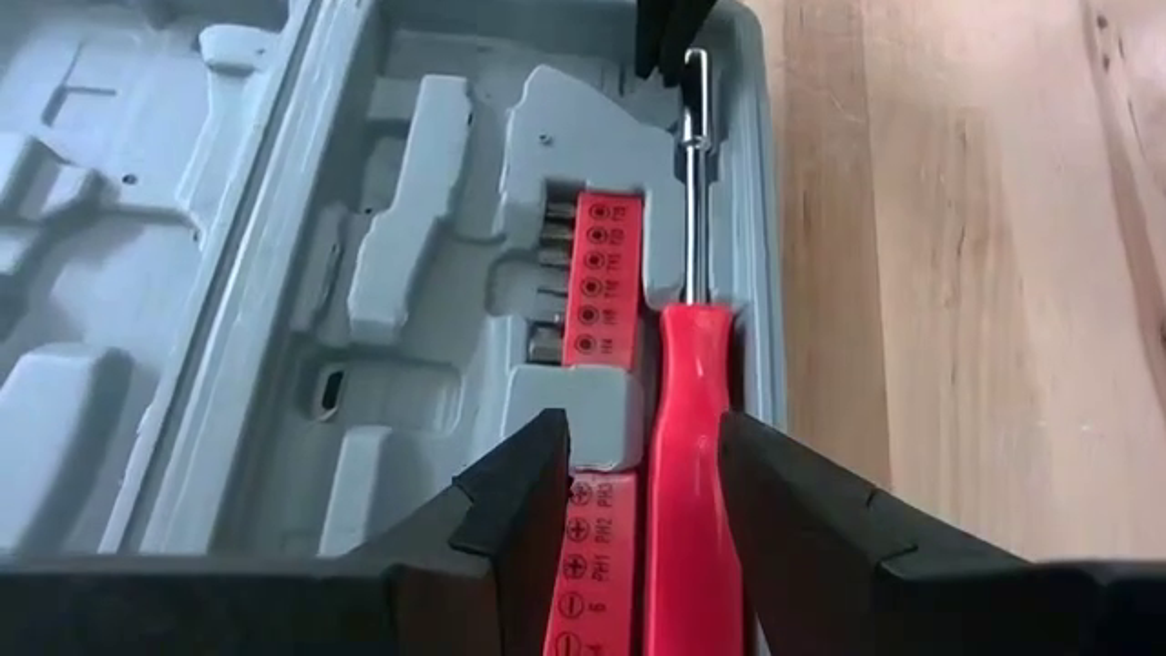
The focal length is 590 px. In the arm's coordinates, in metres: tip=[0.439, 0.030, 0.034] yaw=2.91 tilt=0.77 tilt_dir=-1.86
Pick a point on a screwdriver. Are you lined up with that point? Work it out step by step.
Screwdriver: at (687, 438)
Going straight down, the gripper lands at: (632, 455)
Offset right in the picture ~ 0.011 m
Offset up in the picture ~ 0.003 m
Picture right, in the arm's axes = (cos(yaw), sin(yaw)) = (cos(2.91), sin(2.91)) = (-0.973, 0.230)
Picture up, in the arm's axes = (-sin(yaw), cos(yaw)) = (-0.230, -0.973)
Move = offset right * picture right + offset up * picture up = 0.011 * (-0.973, 0.230) + 0.003 * (-0.230, -0.973) = (-0.011, 0.000) m
Goal = tip + move = (0.439, 0.030) + (-0.011, 0.000) = (0.428, 0.030) m
Length of the move = sqrt((-0.011)**2 + 0.000**2) = 0.011 m
Lined up (within 0.02 m)? 0.011 < 0.02, so yes
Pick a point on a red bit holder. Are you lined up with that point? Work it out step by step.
Red bit holder: at (605, 274)
Going straight down, the gripper lands at: (632, 455)
Offset right in the picture ~ -0.005 m
Offset up in the picture ~ 0.044 m
Picture right, in the arm's axes = (cos(yaw), sin(yaw)) = (cos(2.91), sin(2.91)) = (-0.973, 0.230)
Picture up, in the arm's axes = (-sin(yaw), cos(yaw)) = (-0.230, -0.973)
Move = offset right * picture right + offset up * picture up = -0.005 * (-0.973, 0.230) + 0.044 * (-0.230, -0.973) = (-0.005, -0.044) m
Goal = tip + move = (0.439, 0.030) + (-0.005, -0.044) = (0.434, -0.014) m
Length of the move = sqrt((-0.005)**2 + (-0.044)**2) = 0.044 m
Lined up (within 0.02 m)? 0.044 >= 0.02, so no
